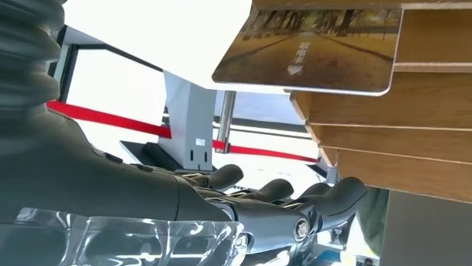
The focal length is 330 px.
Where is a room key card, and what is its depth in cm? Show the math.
Location: (310, 49)
Edges: (233, 42), (394, 53)
Size in the image = √((394 - 233)² + (53 - 42)²) = 161 px
Real size ≈ 5.2 cm
Depth = focal length · real size / size in the image = 330 · 5.2 / 161 = 10.7 cm
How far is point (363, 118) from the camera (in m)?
0.169
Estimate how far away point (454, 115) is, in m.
0.148
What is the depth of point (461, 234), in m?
0.263
